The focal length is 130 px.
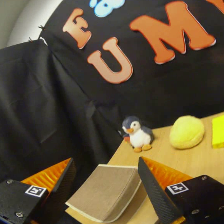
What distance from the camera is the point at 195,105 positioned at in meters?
0.638

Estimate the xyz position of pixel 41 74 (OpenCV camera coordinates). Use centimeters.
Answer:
(-63.5, -38.9, 96.5)

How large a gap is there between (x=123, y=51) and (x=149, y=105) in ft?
1.460

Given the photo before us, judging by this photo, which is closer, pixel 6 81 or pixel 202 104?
pixel 202 104

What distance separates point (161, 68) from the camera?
0.630 meters

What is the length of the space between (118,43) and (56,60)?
71.6cm

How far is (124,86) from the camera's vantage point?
87.0 centimetres

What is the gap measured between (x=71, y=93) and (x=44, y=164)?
71.8 cm

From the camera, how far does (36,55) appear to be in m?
0.985

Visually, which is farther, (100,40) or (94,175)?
(100,40)

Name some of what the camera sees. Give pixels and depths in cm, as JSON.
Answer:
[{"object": "wooden table", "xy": [202, 166], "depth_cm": 35.5}, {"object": "round yellow plush", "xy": [186, 132], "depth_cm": 46.4}, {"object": "small penguin plush", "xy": [138, 134], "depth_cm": 66.6}, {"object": "storage box", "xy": [104, 192], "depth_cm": 31.9}]

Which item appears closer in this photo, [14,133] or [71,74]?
[14,133]

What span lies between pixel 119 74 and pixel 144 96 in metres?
0.244

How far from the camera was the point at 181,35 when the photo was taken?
16.98 inches

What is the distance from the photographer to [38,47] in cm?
100.5

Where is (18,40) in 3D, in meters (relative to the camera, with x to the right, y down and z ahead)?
(-1.568, -1.370, 1.351)

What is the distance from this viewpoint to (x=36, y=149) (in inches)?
29.67

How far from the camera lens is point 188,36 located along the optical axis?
413mm
